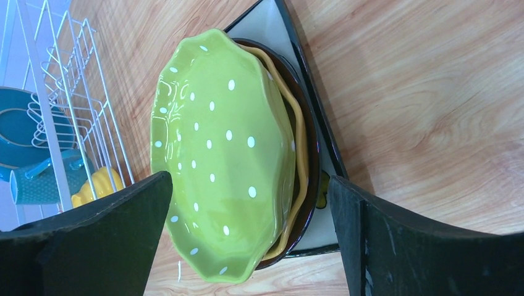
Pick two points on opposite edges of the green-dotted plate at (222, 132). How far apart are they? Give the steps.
True size ≈ 17.2 cm
Opposite edges: (223, 31), (223, 281)
Apparent size = 281 - 31 = 250 px
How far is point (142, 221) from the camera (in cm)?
11.2
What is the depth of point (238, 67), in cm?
18.3
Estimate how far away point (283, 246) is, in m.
0.18
